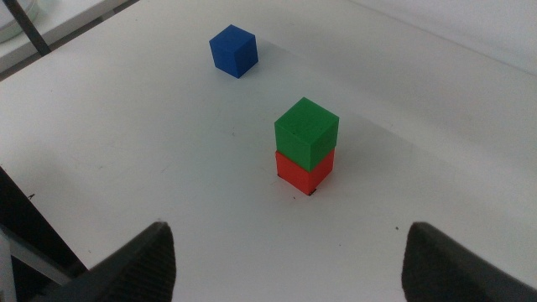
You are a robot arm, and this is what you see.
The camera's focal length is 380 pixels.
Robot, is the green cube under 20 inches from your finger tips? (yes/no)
Yes
